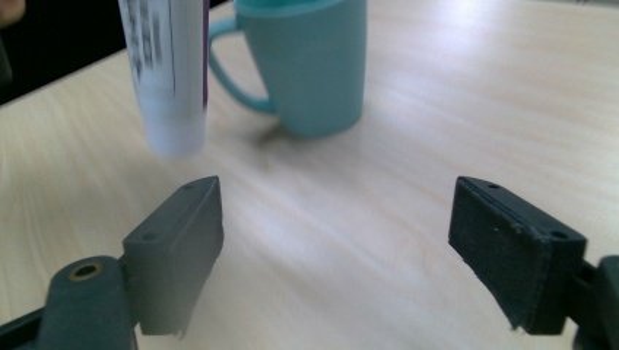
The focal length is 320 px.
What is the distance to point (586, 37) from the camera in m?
0.286

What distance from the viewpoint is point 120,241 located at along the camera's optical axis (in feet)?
0.703

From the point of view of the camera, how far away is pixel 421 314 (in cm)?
15.3

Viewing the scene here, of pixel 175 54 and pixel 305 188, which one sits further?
pixel 305 188

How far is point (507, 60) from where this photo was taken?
0.928ft

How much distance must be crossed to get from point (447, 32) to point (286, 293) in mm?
314

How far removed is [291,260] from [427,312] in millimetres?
76

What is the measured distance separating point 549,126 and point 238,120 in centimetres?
24.5

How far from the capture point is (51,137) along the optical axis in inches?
13.09

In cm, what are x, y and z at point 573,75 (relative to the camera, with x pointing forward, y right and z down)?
(25.4, 21.3, -8.0)

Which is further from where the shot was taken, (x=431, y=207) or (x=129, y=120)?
(x=129, y=120)

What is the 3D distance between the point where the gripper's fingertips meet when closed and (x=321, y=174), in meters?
0.114

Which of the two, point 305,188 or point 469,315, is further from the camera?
point 305,188

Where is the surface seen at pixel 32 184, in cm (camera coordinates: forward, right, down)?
(28.1, -24.7, 0.9)

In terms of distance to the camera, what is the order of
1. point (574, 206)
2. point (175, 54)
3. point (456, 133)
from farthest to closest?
1. point (456, 133)
2. point (574, 206)
3. point (175, 54)

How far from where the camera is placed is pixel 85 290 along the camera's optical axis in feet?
0.181

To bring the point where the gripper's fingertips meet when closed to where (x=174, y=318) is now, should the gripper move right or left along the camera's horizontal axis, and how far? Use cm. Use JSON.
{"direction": "left", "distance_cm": 3.8}

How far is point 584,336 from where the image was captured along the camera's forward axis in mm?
61

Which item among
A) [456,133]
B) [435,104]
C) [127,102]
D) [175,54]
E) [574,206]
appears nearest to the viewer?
[175,54]

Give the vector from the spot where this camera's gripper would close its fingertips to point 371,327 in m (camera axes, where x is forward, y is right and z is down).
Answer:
(0.040, 0.021, 0.067)

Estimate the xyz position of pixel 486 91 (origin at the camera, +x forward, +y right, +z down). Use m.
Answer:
(0.259, 0.146, -0.069)

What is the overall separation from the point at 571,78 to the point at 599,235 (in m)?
0.151

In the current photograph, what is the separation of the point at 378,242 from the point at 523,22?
0.986ft

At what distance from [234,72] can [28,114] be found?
0.257 meters

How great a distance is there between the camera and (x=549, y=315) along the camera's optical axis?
66mm

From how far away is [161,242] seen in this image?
6.3 cm

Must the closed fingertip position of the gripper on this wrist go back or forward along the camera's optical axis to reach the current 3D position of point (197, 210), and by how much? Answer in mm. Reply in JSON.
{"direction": "back", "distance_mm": 34}
